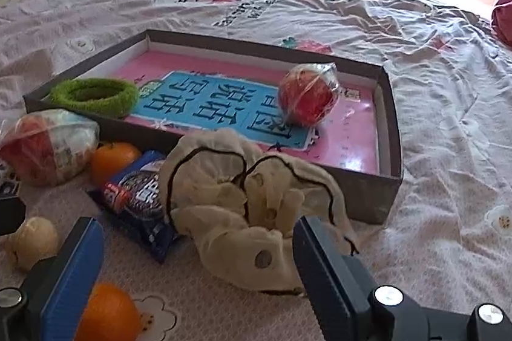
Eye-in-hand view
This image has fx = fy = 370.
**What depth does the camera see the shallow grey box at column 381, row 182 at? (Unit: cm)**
20.9 centimeters

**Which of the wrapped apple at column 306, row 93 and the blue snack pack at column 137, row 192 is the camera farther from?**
the wrapped apple

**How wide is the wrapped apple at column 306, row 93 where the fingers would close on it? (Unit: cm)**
5.3 centimeters

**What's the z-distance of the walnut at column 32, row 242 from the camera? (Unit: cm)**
18.4 centimeters

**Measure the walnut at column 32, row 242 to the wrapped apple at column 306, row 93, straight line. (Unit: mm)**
224 millimeters

